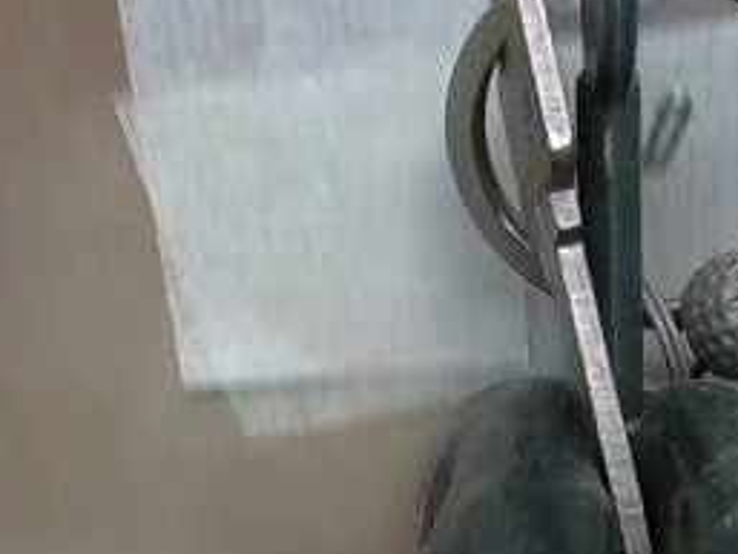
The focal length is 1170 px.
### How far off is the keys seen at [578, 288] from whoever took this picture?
Around 103 mm.

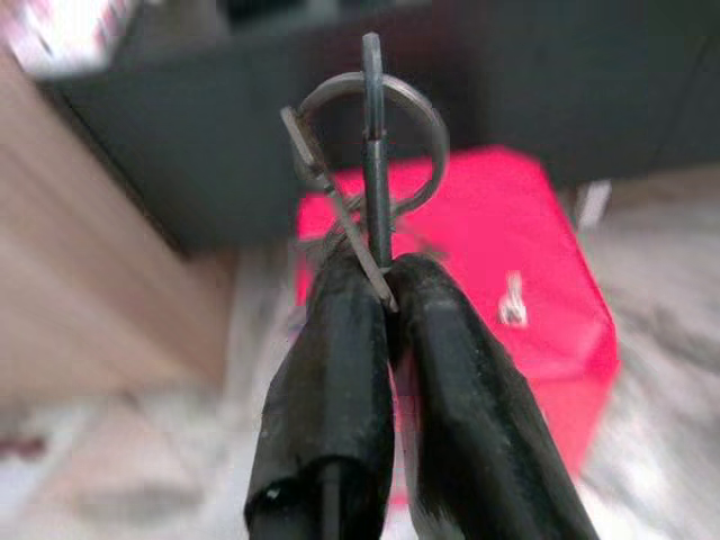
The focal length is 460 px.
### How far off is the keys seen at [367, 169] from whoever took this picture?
Around 86 mm.

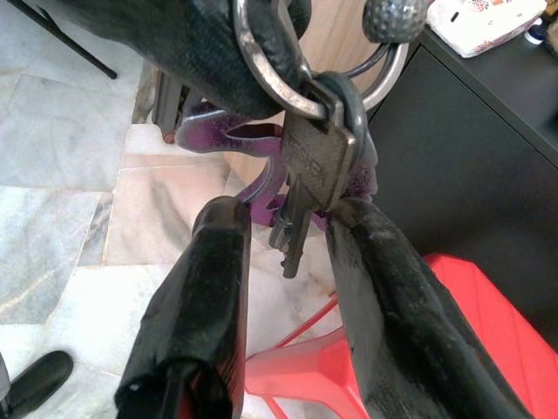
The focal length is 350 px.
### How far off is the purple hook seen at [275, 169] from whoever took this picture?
Around 106 mm.

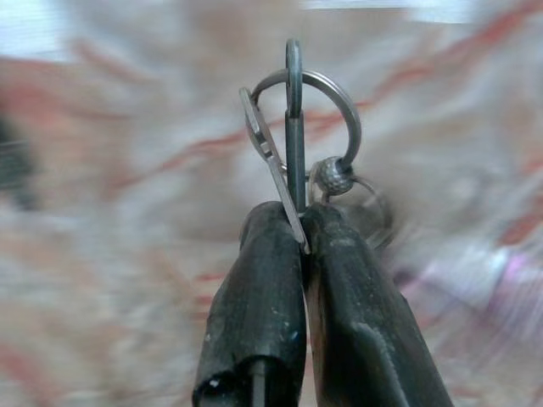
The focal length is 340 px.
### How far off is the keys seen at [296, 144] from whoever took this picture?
Around 93 mm.

